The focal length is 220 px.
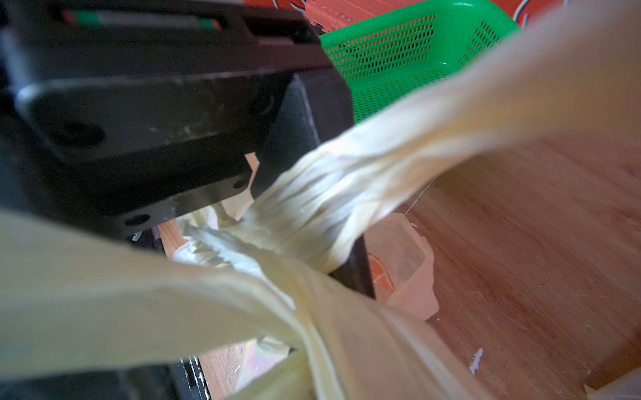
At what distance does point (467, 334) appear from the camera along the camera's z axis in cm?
26.8

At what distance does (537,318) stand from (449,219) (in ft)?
0.446

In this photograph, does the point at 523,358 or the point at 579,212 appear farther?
the point at 579,212

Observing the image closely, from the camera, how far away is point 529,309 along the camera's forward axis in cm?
26.6

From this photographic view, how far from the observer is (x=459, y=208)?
0.329 meters

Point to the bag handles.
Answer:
[330,193]

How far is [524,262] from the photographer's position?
285mm

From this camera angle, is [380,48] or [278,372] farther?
[380,48]

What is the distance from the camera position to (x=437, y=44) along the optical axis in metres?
0.420

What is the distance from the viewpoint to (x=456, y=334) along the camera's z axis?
0.887 ft

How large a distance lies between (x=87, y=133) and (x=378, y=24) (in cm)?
46.2

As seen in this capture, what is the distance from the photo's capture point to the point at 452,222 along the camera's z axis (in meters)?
0.323

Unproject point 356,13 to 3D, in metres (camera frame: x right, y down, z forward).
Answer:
(0.092, -0.366, 0.483)

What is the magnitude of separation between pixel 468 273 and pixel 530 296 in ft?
0.217

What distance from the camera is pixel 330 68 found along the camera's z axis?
2.75 inches

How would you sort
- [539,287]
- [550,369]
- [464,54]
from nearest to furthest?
[550,369] < [539,287] < [464,54]

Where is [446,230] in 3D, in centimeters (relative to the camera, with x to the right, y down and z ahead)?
(19.1, 4.8, 32.0)

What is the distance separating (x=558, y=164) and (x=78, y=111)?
493mm
